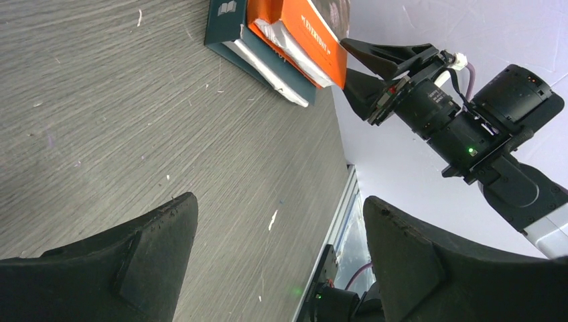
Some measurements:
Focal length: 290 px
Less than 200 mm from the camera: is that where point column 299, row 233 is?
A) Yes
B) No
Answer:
B) No
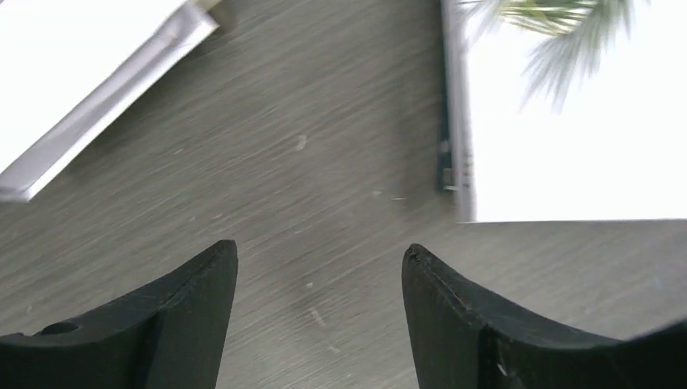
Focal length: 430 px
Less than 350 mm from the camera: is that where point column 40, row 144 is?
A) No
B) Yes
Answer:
B) Yes
